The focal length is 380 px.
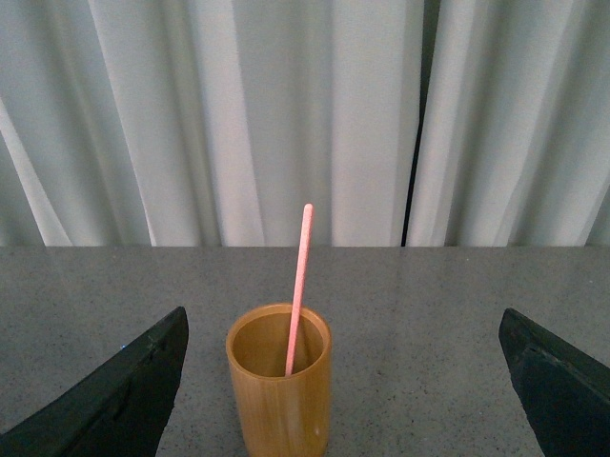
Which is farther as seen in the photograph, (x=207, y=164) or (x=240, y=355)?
(x=207, y=164)

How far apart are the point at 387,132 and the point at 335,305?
0.261 metres

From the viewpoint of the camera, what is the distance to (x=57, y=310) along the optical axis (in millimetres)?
532

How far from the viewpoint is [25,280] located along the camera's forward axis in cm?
60.1

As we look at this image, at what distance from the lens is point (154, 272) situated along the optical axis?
613 mm

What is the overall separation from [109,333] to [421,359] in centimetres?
39.3

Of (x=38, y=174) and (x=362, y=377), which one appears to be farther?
(x=38, y=174)

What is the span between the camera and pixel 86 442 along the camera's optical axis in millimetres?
62

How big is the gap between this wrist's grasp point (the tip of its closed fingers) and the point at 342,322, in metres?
0.412

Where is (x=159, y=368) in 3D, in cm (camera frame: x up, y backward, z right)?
(-3.0, -8.4, -3.2)

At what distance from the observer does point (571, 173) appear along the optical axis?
2.026ft

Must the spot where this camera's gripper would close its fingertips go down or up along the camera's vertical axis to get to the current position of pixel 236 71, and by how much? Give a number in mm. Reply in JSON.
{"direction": "up", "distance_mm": 239}

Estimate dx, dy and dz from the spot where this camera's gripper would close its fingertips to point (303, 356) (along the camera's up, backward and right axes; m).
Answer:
(-0.090, -0.244, -0.010)

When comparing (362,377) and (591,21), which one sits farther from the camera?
(591,21)

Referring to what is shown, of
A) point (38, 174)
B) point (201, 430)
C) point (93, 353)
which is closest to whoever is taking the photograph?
point (201, 430)

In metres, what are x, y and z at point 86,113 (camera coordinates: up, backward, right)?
(0.189, -0.593, -0.345)

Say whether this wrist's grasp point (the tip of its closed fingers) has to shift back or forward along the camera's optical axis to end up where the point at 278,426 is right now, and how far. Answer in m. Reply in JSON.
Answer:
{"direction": "forward", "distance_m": 0.189}

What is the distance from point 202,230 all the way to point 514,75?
55.6 cm

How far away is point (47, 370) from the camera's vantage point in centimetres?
43.6

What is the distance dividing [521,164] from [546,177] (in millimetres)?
109

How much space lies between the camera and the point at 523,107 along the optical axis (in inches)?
21.21

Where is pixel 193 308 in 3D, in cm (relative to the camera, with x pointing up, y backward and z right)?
(-10.6, -52.9, -15.7)

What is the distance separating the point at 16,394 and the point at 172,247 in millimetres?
328

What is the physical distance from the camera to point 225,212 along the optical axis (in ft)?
2.145

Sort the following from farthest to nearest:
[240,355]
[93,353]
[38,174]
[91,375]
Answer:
[38,174] > [93,353] > [240,355] > [91,375]

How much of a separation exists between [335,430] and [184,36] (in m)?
0.526

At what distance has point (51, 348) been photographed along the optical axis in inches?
18.36
